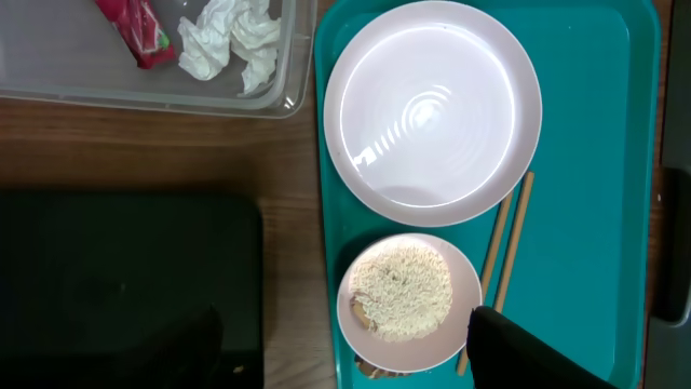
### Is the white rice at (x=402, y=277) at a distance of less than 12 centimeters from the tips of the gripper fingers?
no

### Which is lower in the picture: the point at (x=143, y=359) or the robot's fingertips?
the point at (x=143, y=359)

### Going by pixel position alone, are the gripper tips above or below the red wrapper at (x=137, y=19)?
below

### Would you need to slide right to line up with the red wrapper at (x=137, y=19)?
no

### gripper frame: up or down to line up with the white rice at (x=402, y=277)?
down

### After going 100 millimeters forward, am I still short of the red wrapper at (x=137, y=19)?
yes

